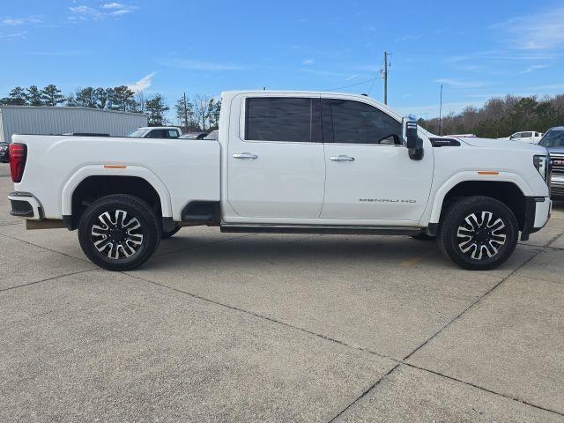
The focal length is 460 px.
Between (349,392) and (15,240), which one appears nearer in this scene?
(349,392)

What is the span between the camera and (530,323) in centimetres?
392

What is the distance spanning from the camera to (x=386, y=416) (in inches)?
103

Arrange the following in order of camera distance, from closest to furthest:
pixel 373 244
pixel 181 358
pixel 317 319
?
pixel 181 358
pixel 317 319
pixel 373 244

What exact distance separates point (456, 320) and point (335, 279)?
146 cm

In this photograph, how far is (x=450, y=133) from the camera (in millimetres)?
72812

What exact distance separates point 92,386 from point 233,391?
88cm

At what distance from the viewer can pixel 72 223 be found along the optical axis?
209 inches

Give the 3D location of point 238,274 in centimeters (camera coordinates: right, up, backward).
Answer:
(-50, -72, -530)

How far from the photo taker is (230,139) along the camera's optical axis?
17.1 ft

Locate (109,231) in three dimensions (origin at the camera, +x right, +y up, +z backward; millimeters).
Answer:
(-1939, -223, -5211)

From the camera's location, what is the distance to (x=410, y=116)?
5016mm

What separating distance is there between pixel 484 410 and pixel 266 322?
5.94ft

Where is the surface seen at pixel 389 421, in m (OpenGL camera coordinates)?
(0.59, -1.17, -2.57)

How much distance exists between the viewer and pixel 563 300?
4.51 metres

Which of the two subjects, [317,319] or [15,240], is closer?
[317,319]

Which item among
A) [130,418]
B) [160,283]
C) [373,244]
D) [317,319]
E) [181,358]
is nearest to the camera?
[130,418]

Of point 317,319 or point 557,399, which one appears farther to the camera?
point 317,319

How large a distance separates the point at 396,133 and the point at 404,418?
3.43m

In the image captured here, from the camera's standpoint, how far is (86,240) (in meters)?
5.17

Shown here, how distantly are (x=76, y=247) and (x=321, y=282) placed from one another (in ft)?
12.2

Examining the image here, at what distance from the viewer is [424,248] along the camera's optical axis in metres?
6.70

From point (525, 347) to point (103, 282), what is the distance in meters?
4.03
